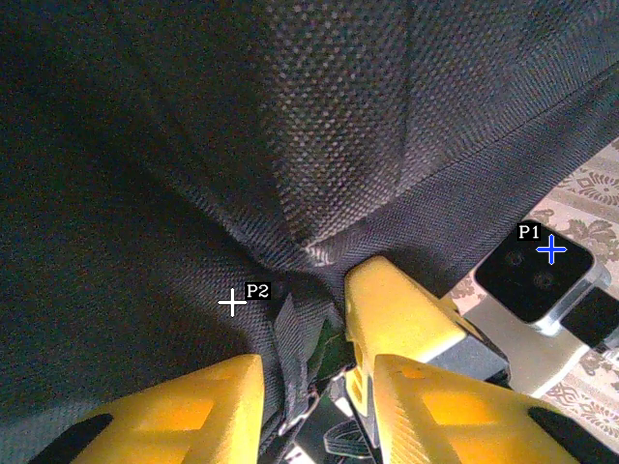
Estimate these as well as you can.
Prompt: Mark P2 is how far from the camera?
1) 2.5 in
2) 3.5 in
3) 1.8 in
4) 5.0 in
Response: 2)

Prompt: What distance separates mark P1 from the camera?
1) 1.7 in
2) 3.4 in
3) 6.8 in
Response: 3)

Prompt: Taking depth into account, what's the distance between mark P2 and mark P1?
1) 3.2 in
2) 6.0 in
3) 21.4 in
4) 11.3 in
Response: 2)

